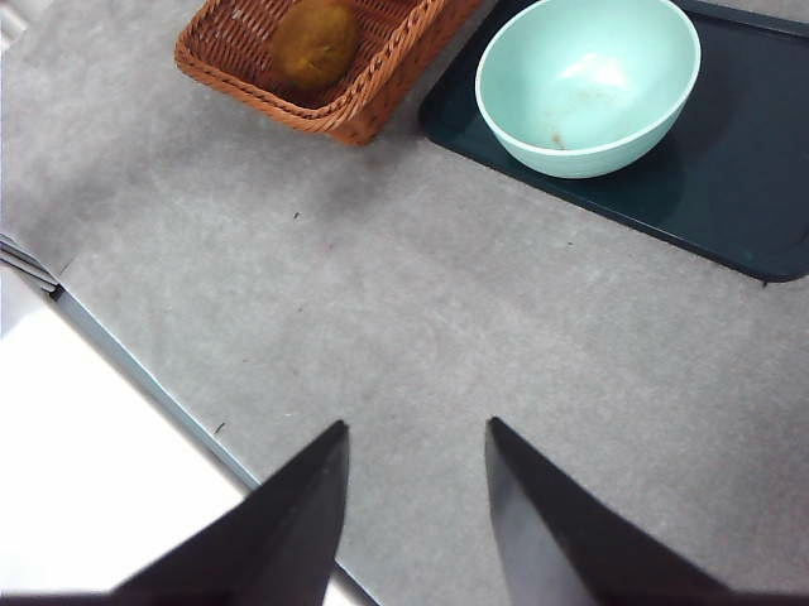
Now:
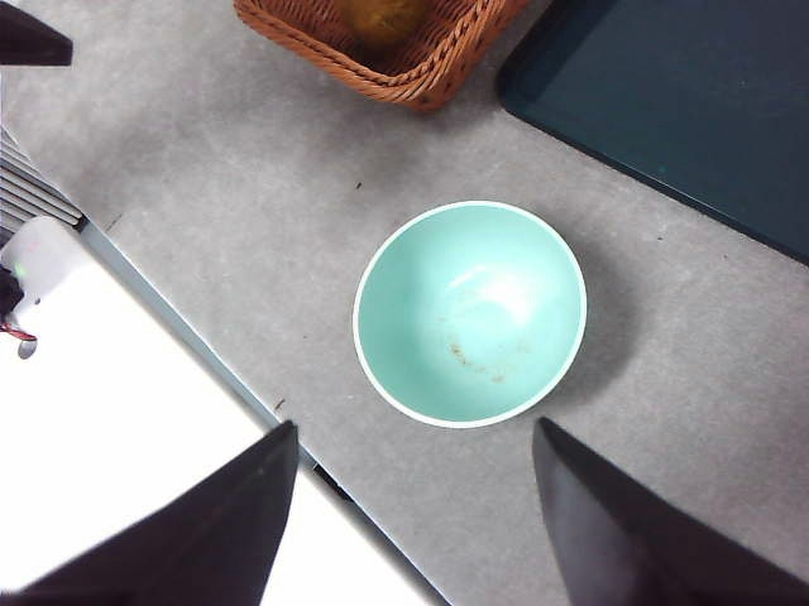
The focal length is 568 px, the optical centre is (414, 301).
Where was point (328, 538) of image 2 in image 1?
hidden
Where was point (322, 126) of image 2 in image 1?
[262, 164]
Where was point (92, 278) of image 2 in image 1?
[43, 320]
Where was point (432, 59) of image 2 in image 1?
[350, 92]
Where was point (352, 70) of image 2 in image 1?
[279, 106]
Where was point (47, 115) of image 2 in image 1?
[6, 172]
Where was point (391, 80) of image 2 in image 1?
[313, 112]
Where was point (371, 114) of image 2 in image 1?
[307, 150]
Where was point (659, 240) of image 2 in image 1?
[569, 245]
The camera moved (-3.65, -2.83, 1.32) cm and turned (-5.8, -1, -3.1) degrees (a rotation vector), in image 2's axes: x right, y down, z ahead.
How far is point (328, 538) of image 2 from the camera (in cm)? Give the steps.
Same point in image 1: hidden, so can't triangulate
Depth ≈ 32.7 cm
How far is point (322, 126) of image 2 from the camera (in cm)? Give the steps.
Same point in image 1: (262, 164)
Lens distortion: small
With the camera's turn undone = (262, 164) rotated by (5.8, 1, 3.1) degrees = (277, 94)
Shift in x = 277 - 322 = -45 px
Pixels from centre = 277 - 414 = -137 px
Depth = (focal length · move right - pixels from centre · move ahead) / shift = (568 · (-3.65) - (-137) · 1.32) / (-45) = (-2073.2 - (-180.84)) / (-45) = -1892.36 / (-45) = 42.1 cm
